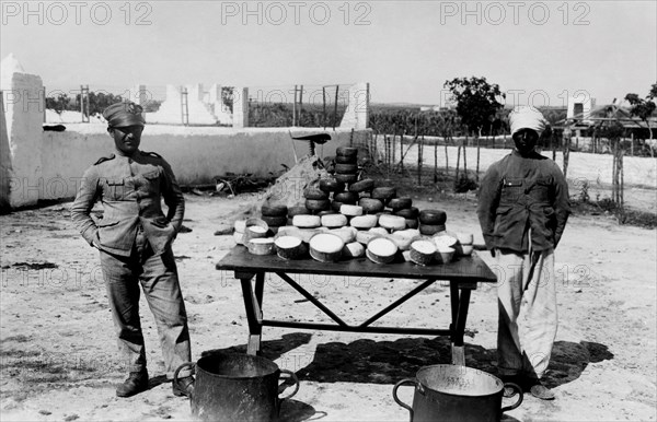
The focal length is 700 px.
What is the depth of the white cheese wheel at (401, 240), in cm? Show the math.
Edge pixels: (389, 238), (416, 238)
True size ~ 19.1 cm
Apparent size = 416 - 389 = 27 px
Distance from the camera = focal length * true size / apparent size = 700 * 19.1 / 27 = 495.2 cm
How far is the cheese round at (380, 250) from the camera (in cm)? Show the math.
Edge pixels: (365, 250), (398, 250)
True size ~ 22.7 cm
Apparent size = 398 - 365 = 33 px
Distance from the camera = focal length * true size / apparent size = 700 * 22.7 / 33 = 481.5 cm
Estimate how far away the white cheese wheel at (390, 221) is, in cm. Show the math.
Edge pixels: (378, 219), (406, 225)
True size ~ 22.4 cm
Apparent size = sqrt((406 - 378)**2 + (225 - 219)**2) = 29 px
Distance from the camera = focal length * true size / apparent size = 700 * 22.4 / 29 = 540.7 cm
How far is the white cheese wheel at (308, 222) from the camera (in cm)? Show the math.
Edge pixels: (291, 221), (320, 221)
True size ~ 22.4 cm
Apparent size = 320 - 291 = 29 px
Distance from the camera = focal length * true size / apparent size = 700 * 22.4 / 29 = 540.7 cm
